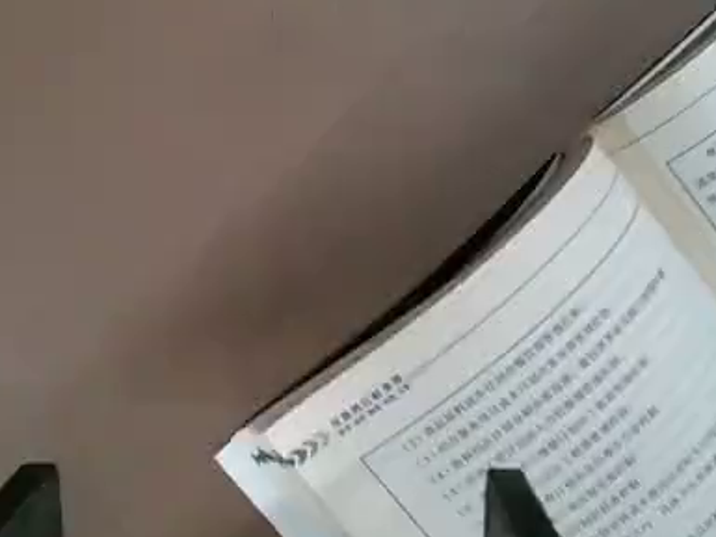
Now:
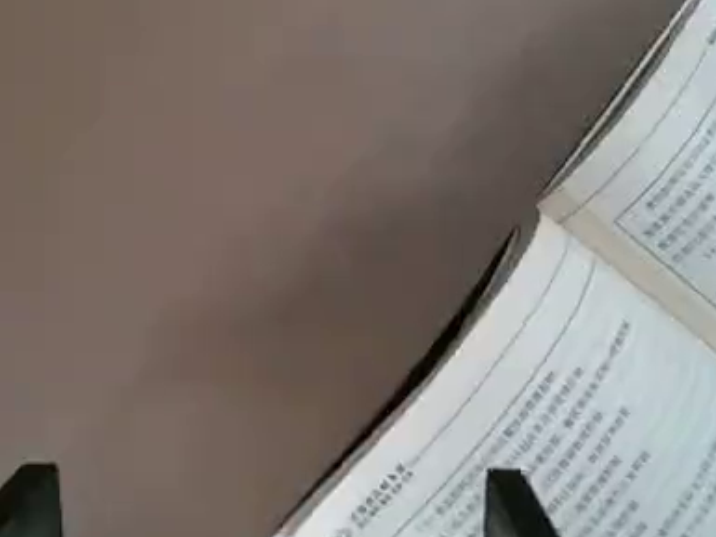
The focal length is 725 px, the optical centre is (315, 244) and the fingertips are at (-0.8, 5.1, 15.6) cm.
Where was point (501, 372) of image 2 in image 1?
[523, 298]
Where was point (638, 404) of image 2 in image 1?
[658, 357]
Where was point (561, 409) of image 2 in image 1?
[580, 348]
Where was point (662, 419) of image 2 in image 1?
[678, 377]
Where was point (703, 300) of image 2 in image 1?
out of view
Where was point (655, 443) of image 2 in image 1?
[666, 399]
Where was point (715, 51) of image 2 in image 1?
out of view
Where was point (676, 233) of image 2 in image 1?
out of view
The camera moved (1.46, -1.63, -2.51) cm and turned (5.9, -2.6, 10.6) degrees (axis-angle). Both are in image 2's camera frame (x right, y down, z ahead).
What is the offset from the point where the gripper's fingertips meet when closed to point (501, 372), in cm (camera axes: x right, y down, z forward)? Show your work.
Match in image 1: (523, 298)
Lens distortion: small
Without the rotation = (523, 298) rotated by (-5.9, 2.6, -10.6) degrees = (575, 331)
Disparity in x = 575 - 501 = 74 px
Pixels from centre = 575 - 315 = 260 px
Depth = (focal length · move right - pixels from centre · move ahead) / disparity = (725 · 1.46 - 260 · (-2.51)) / 74 = (1058.5 - (-652.6)) / 74 = 1711.1 / 74 = 23.1 cm
Right of the camera = (x - centre x) · depth / focal length = (501 - 315) · 23.1 / 725 = 5.9 cm
Down from the camera = (y - centre y) · depth / focal length = (372 - 244) · 23.1 / 725 = 4.1 cm
Offset = (right, down, depth) - fingertips = (5.9, 4.1, 23.1) - (-0.8, 5.1, 15.6) = (6.7, -1.0, 7.5) cm
Would closing now pinch that exact spot? no
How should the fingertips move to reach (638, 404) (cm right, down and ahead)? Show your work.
Match in image 1: (658, 357)
Lens distortion: small
Without the rotation = (658, 357) rotated by (-5.9, 2.6, -10.6) degrees = (728, 367)
Disparity in x = 728 - 638 = 90 px
Pixels from centre = 728 - 315 = 413 px
Depth = (focal length · move right - pixels from centre · move ahead) / disparity = (725 · 1.46 - 413 · (-2.51)) / 90 = (1058.5 - (-1036.63)) / 90 = 2095.13 / 90 = 23.3 cm
Right of the camera = (x - centre x) · depth / focal length = (638 - 315) · 23.3 / 725 = 10.4 cm
Down from the camera = (y - centre y) · depth / focal length = (404 - 244) · 23.3 / 725 = 5.1 cm
Offset = (right, down, depth) - fingertips = (10.4, 5.1, 23.3) - (-0.8, 5.1, 15.6) = (11.2, 0.0, 7.7) cm
Would closing now pinch that exact spot? no
